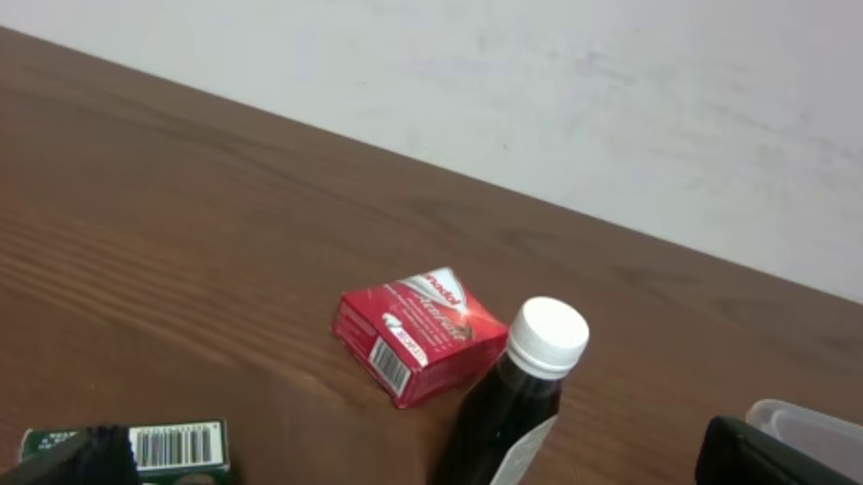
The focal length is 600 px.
| the green box at pixel column 181, row 451 horizontal side vs hand | left |
| the white cap at pixel column 551, row 330 horizontal side vs hand | right |
| the bottle at pixel column 511, row 405 horizontal side vs hand | right |
| the red box at pixel column 425, row 337 horizontal side vs hand | right |
| fingertip plane to the white cap at pixel column 551, row 330 (mm) | 132 |
